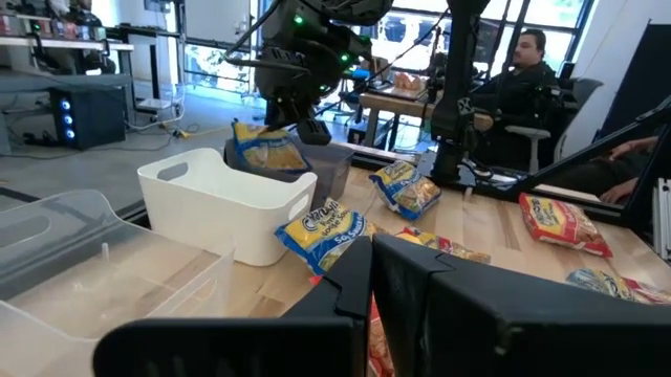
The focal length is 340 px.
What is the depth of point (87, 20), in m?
3.065
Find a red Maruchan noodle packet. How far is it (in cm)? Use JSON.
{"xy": [560, 225], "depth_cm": 56.4}
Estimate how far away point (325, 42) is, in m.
0.453
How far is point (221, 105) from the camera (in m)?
4.529
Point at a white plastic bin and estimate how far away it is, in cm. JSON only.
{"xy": [208, 199], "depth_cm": 37.9}
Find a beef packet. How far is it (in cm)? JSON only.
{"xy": [409, 193], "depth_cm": 58.6}
